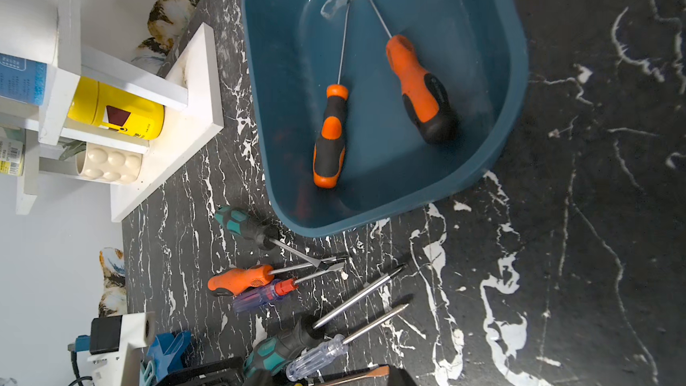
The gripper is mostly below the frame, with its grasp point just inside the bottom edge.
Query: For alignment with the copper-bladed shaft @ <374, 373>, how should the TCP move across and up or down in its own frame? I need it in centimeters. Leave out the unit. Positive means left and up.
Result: [-3.5, -10.6]
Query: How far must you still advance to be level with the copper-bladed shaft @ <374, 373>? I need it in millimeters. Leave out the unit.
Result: 83
